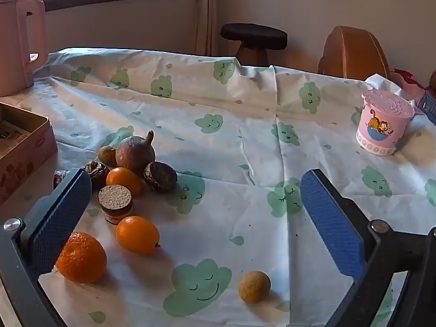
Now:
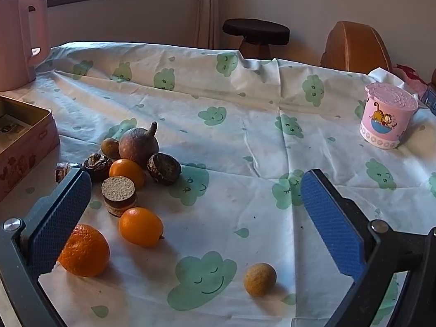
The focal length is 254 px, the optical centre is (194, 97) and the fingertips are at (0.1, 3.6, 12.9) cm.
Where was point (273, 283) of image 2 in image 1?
[267, 290]
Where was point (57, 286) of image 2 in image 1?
[56, 292]
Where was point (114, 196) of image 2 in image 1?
[111, 204]
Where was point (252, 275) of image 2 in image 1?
[247, 283]
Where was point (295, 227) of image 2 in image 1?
[290, 235]
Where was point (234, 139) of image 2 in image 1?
[231, 147]
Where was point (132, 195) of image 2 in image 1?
[129, 203]
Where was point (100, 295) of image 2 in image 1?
[97, 301]
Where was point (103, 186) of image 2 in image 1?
[100, 194]
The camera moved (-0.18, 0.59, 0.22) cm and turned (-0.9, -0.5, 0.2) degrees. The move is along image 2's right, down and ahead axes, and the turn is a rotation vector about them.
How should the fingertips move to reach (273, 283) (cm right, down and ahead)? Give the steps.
Match in image 1: (267, 290)
Lens distortion: too large to triangulate
Depth ~ 15.2 cm
Right of the camera ~ 6.2 cm
Down from the camera ~ 14.5 cm
Offset = (right, down, depth) - fingertips = (6.2, 14.5, 15.2) - (0.1, 3.6, 12.9) = (6.1, 10.9, 2.3) cm
Between the fingers? no
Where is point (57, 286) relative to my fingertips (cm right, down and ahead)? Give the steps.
Match in image 1: (56, 292)
Lens distortion: too large to triangulate
Depth ~ 14.1 cm
Right of the camera ~ -11.3 cm
Down from the camera ~ 15.6 cm
Offset = (right, down, depth) - fingertips = (-11.3, 15.6, 14.1) - (0.1, 3.6, 12.9) = (-11.4, 12.0, 1.2) cm
Between the fingers? no
